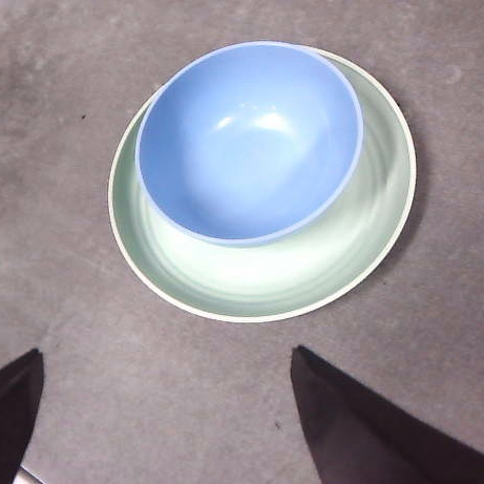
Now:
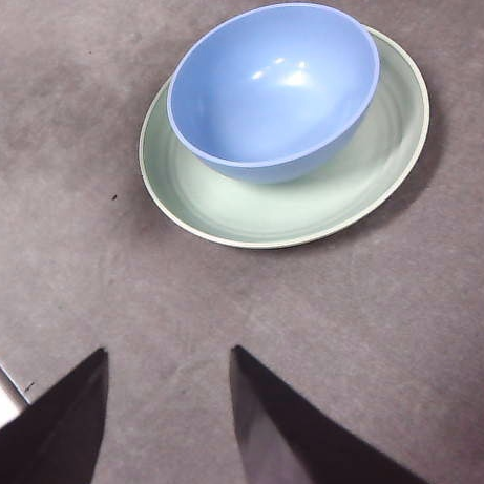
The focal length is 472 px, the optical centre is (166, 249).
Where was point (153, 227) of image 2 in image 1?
[6, 212]
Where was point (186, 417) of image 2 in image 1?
[62, 365]
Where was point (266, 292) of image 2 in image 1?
[109, 244]
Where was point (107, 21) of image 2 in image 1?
out of view
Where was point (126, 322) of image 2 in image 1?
out of view
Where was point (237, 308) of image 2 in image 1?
[89, 264]
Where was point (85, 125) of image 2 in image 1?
out of view
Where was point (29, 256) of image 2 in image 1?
out of view
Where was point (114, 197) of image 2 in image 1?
out of view
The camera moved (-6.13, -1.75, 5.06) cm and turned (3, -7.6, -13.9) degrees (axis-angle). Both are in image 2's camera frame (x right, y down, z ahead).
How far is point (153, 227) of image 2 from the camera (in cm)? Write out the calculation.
Match in image 1: (6, 212)
Lens distortion: small
Corrected for the turn = (6, 212) rotated by (-3, 7.6, 13.9) degrees = (83, 209)
Disparity in x = 83 - 153 = -70 px
Pixels from centre = 83 - 166 = -83 px
Depth = (focal length · move right - pixels from centre · move ahead) / disparity = (472 · (-6.13) - (-83) · 5.06) / (-70) = (-2893.36 - (-419.98)) / (-70) = -2473.38 / (-70) = 35.3 cm
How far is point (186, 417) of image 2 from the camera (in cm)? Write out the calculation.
Match in image 1: (62, 365)
Lens distortion: small
Corrected for the turn = (62, 365) rotated by (-3, 7.6, 13.9) degrees = (97, 367)
Disparity in x = 97 - 186 = -89 px
Pixels from centre = 97 - 166 = -69 px
Depth = (focal length · move right - pixels from centre · move ahead) / disparity = (472 · (-6.13) - (-69) · 5.06) / (-89) = (-2893.36 - (-349.14)) / (-89) = -2544.22 / (-89) = 28.6 cm
